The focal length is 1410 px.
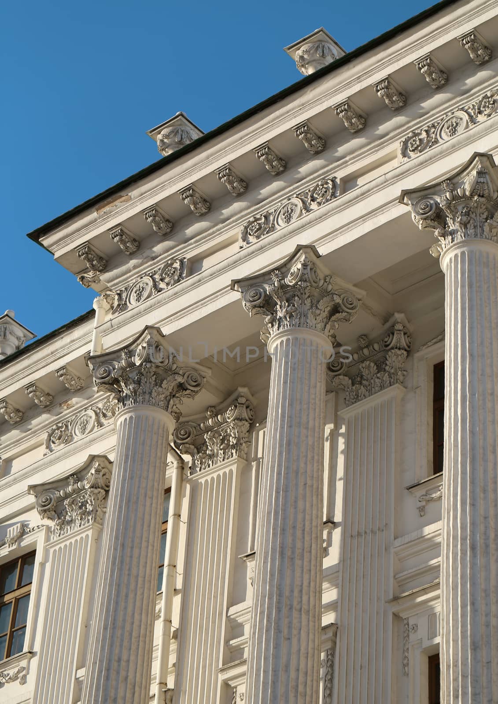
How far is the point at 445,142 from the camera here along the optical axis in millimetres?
19484

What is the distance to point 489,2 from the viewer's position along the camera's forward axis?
19.3 meters

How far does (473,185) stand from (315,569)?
17.6ft

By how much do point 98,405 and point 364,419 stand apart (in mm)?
5896

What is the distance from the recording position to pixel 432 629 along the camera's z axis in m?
18.1

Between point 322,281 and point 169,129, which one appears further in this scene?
point 169,129

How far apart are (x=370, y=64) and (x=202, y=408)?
6274 millimetres

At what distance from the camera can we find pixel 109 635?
1892cm

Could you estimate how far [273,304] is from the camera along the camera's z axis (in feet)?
65.6

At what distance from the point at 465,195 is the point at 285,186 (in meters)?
3.67

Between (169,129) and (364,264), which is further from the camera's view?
(169,129)

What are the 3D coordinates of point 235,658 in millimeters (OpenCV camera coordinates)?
(-195, 4384, 20203)

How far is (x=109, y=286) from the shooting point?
2316 cm

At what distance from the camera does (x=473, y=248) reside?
18.1 metres

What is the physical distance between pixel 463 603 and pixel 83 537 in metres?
9.59

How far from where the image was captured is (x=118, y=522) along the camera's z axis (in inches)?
785

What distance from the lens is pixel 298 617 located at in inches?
667

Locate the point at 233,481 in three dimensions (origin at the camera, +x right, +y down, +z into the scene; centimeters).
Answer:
(-25, 202, 2202)

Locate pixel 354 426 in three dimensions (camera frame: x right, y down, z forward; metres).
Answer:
(1.56, 1.10, 20.91)

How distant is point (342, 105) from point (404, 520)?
19.8ft
